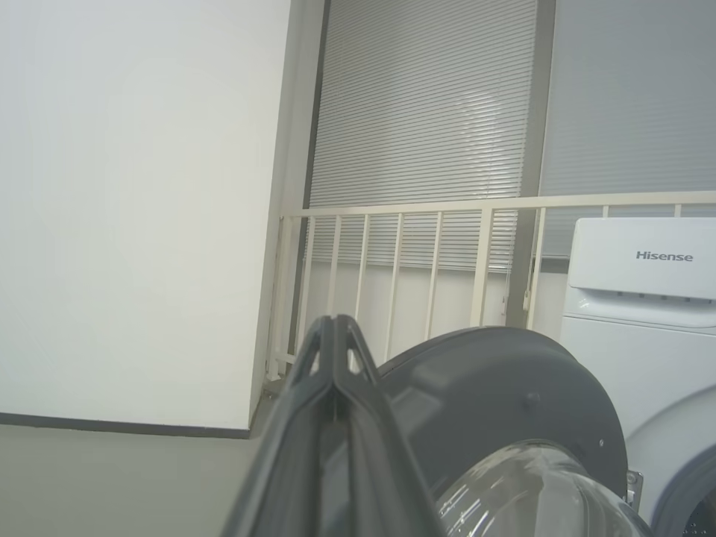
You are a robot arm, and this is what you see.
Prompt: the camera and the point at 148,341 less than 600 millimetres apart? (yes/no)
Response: no

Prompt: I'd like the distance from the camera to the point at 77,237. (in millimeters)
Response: 1144 millimetres

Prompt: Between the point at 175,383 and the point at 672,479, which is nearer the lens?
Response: the point at 672,479

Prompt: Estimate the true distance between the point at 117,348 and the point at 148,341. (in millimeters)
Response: 101 millimetres

